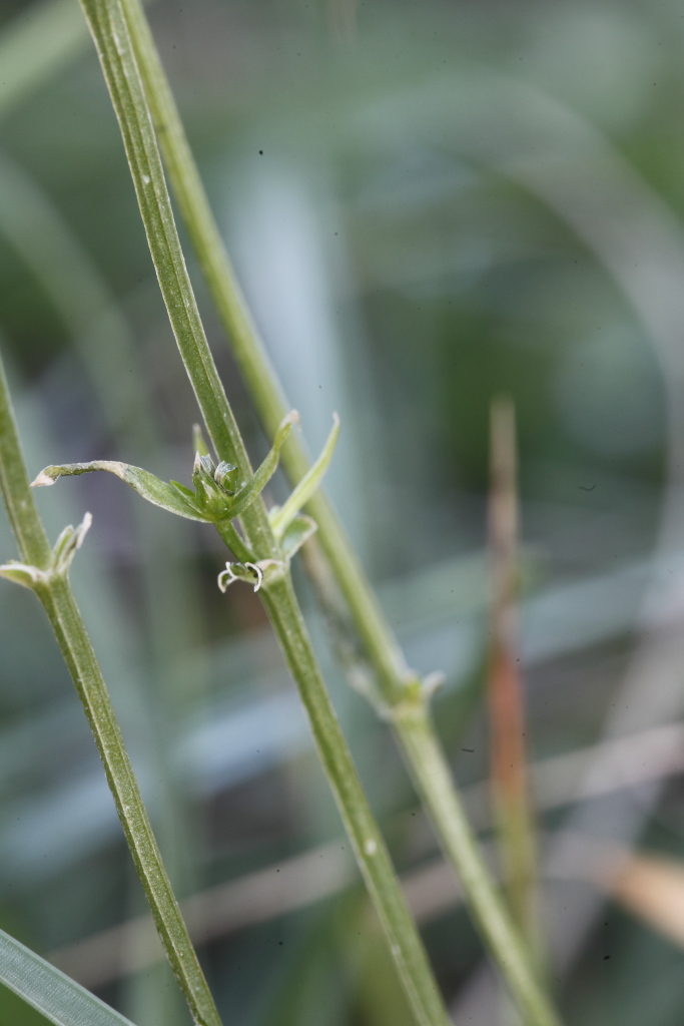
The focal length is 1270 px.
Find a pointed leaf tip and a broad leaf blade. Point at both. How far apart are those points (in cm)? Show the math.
Pointed leaf tip: at (305, 484), depth: about 10.4 cm
Broad leaf blade: at (134, 480), depth: about 9.2 cm
Gap across the image: about 1.2 cm
Depth gap = 10.4 - 9.2 = 1.2 cm
Distance = sqrt(gap across the image^2 + depth gap^2) = sqrt(1.2^2 + 1.2^2) = 1.7 cm
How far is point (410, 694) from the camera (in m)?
0.13
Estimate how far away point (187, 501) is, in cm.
9.4
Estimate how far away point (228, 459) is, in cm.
9.5
